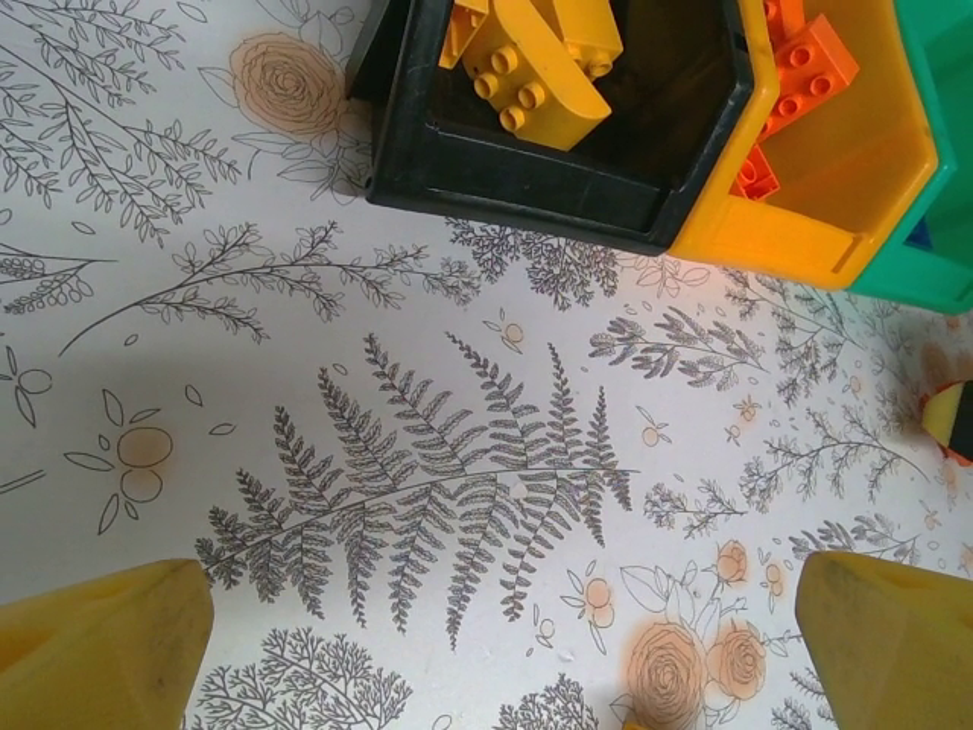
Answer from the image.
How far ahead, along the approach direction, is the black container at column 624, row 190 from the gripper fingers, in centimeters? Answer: 14.3
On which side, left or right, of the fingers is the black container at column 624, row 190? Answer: right
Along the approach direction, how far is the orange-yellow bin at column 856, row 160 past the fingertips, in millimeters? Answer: 227
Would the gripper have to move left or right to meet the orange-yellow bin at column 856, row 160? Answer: right
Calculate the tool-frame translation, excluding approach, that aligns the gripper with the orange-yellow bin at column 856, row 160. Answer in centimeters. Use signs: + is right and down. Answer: (17.2, -3.8)
